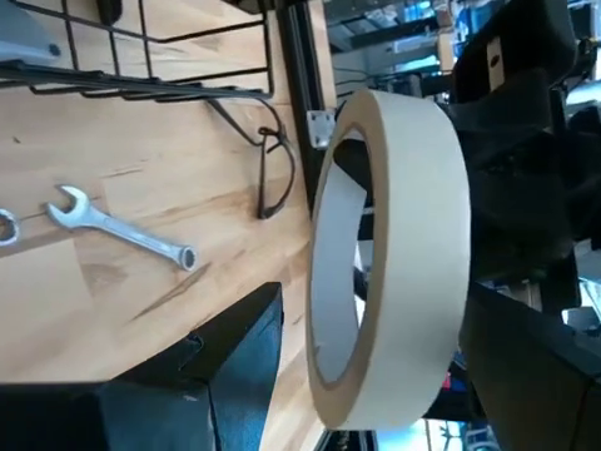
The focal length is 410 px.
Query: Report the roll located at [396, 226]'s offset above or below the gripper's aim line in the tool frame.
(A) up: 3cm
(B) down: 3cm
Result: (A)
